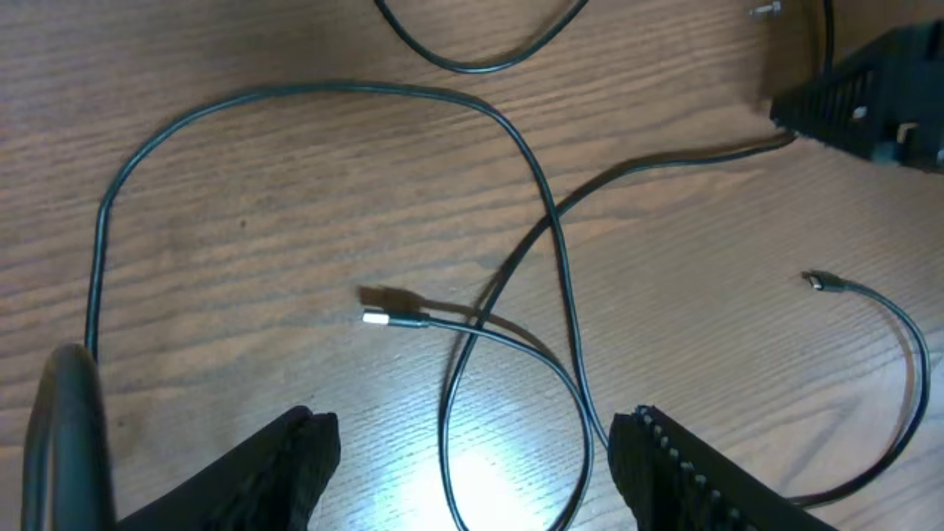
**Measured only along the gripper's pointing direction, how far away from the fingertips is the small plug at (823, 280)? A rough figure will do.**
About 23 centimeters

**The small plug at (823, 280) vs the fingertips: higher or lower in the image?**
Higher

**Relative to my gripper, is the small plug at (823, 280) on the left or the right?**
Right

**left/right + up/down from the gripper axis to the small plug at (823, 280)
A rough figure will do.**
Right by 25 centimeters / down by 9 centimeters

